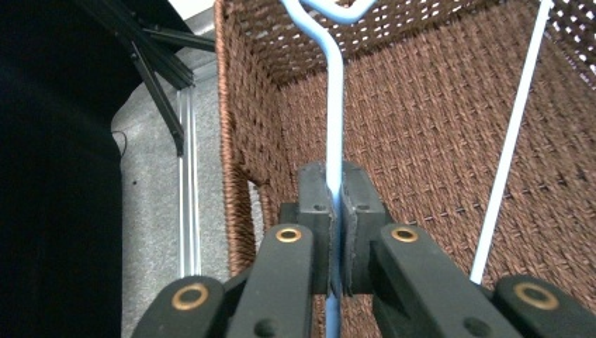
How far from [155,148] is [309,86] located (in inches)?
39.33

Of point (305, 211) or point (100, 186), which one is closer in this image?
point (305, 211)

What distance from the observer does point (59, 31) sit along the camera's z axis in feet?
2.934

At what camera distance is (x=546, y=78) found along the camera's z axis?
246 mm

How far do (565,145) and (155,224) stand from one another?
3.500ft

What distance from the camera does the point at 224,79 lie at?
204 mm

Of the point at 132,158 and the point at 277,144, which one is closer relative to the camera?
the point at 277,144

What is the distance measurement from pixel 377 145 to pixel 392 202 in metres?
0.053

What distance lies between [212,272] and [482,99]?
840mm

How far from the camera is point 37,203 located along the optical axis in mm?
800

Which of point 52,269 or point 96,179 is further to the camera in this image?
point 96,179

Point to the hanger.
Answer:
(336, 104)

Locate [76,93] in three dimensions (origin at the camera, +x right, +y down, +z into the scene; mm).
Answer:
(-740, -251, 1014)

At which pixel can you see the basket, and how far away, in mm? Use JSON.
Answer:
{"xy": [436, 141], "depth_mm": 258}

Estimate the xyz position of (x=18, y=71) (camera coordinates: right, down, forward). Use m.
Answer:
(-0.778, -0.272, 0.846)

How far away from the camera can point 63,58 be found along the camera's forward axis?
0.931 meters

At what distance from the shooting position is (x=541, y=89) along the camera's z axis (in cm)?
24.4

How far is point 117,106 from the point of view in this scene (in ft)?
3.855

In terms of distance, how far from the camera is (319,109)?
0.306 meters
